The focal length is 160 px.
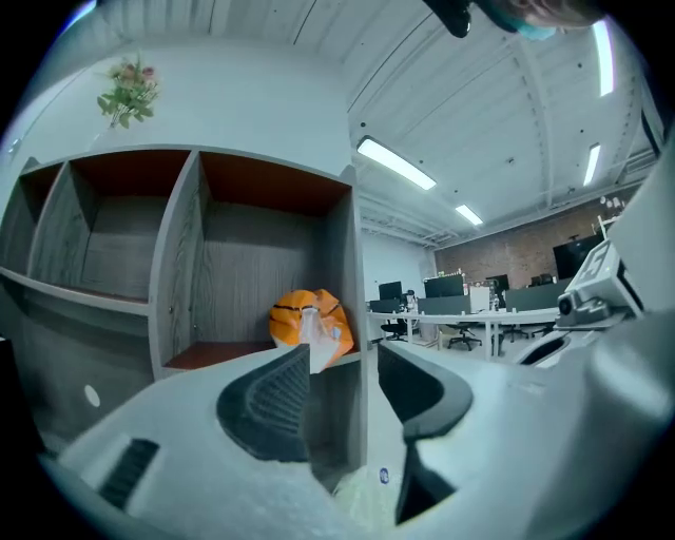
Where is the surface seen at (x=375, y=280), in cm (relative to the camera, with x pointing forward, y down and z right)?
(375.0, 25.7, 86.5)

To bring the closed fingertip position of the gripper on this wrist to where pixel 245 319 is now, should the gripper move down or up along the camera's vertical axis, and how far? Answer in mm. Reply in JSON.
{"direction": "down", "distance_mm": 33}

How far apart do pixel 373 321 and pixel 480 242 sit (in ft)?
12.87

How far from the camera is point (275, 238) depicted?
11.74 inches

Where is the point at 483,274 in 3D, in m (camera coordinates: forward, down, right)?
(3.663, 0.156, 4.123)

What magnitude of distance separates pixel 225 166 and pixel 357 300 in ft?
0.91

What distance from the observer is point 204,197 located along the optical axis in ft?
0.65

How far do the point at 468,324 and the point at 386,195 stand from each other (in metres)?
2.75

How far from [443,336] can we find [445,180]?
10.345 feet

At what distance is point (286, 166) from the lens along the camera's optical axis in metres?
0.20

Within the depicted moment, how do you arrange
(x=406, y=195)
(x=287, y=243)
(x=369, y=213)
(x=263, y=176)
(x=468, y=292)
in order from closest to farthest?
(x=263, y=176)
(x=287, y=243)
(x=468, y=292)
(x=406, y=195)
(x=369, y=213)

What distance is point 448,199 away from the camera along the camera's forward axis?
265.8 centimetres

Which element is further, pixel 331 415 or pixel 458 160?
pixel 458 160

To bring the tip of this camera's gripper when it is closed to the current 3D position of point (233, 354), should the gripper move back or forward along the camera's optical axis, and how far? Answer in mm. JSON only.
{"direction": "forward", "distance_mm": 65}

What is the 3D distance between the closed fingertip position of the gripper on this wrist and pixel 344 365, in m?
0.16

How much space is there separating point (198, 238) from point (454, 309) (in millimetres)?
2415

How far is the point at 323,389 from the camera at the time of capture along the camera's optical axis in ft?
0.88

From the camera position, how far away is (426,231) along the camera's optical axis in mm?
4065

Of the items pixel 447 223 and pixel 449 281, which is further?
pixel 447 223

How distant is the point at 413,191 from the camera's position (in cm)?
246.0

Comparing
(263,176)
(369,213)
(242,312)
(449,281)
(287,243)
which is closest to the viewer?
(263,176)

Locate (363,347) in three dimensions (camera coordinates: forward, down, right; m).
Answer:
(0.205, 0.108, 0.032)

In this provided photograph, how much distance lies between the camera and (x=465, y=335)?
2.65 meters

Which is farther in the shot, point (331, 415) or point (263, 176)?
point (331, 415)

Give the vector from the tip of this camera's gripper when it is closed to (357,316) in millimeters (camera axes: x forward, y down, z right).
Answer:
(108, 14, 16)

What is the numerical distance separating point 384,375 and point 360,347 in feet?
0.35

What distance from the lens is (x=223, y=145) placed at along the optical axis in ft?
0.84
